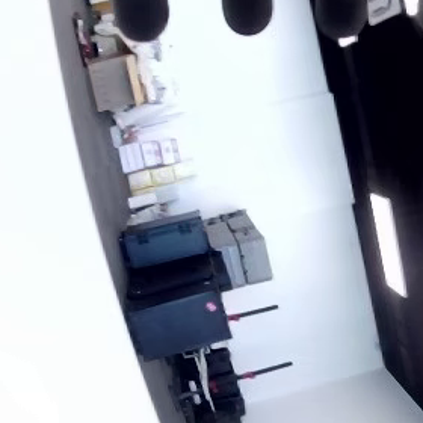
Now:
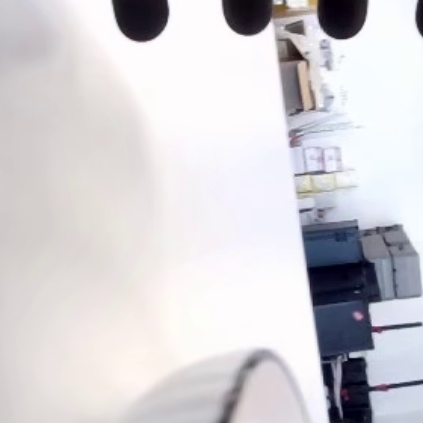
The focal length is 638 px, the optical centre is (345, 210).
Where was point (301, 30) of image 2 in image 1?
hidden
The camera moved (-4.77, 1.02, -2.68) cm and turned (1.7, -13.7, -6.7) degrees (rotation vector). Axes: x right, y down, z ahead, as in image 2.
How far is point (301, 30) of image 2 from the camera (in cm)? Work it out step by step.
Same point in image 1: hidden, so can't triangulate
Depth by eye ≈ 597.5 cm
